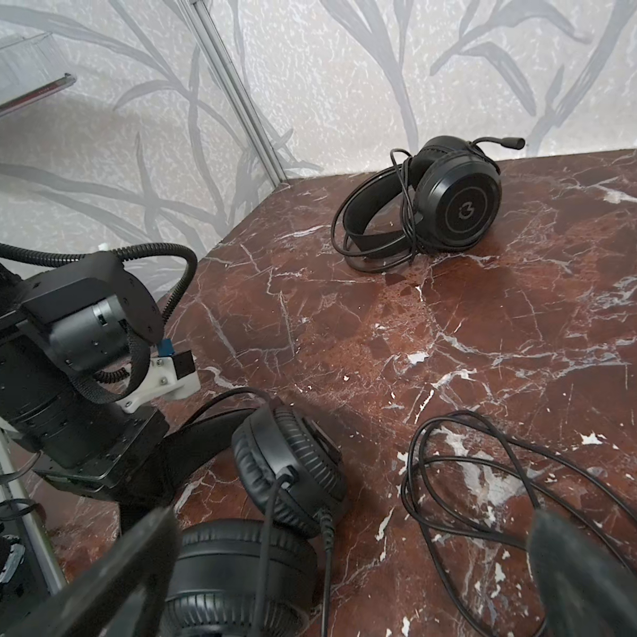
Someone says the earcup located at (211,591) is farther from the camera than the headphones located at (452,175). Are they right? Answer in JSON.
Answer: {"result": "no"}
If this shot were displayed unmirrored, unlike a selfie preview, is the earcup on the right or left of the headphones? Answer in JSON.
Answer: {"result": "left"}
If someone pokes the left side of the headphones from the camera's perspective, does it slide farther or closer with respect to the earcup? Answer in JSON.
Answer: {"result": "farther"}
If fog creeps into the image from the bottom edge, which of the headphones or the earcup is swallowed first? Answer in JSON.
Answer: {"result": "the earcup"}
